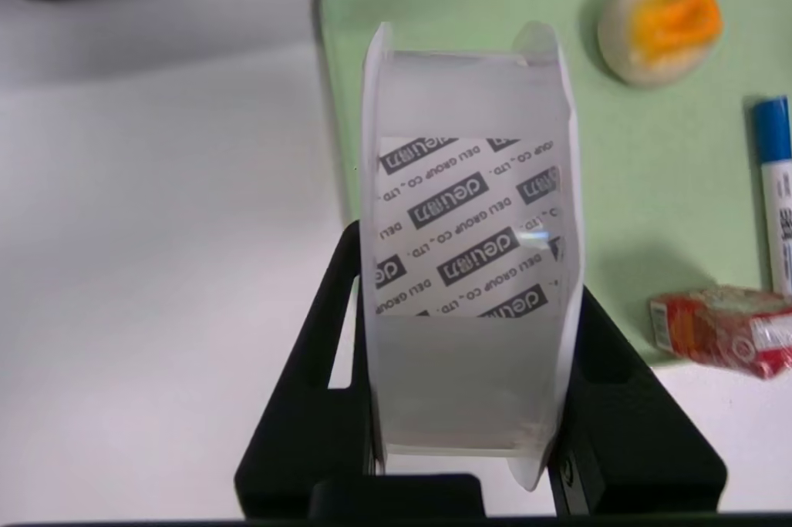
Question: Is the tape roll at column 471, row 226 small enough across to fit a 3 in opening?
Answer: yes

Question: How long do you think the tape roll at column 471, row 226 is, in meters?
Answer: about 0.076 m

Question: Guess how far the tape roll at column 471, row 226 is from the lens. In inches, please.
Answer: about 3.2 in

